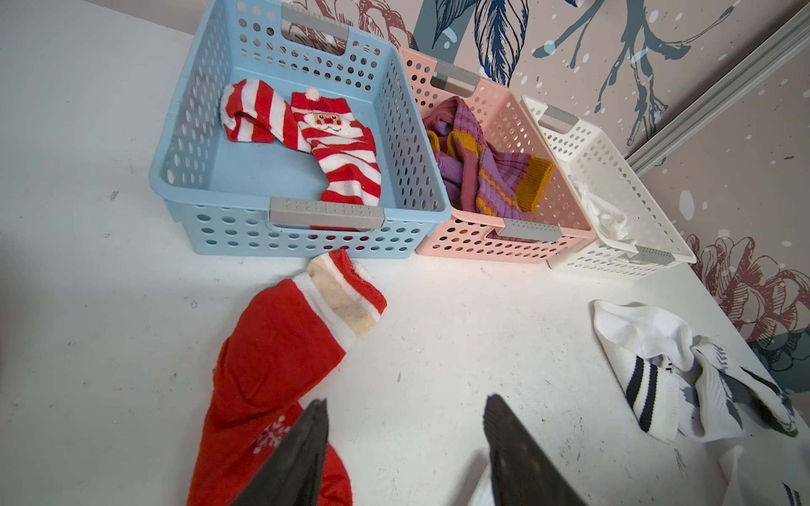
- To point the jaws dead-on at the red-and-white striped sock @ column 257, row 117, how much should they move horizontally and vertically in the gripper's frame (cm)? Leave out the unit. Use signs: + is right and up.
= [-15.0, +6.8]
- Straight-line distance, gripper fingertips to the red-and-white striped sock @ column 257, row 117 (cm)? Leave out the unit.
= 30.5
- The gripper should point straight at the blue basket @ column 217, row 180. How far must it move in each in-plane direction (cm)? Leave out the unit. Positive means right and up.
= [-17.8, +1.8]
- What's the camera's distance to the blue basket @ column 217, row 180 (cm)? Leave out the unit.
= 27.3
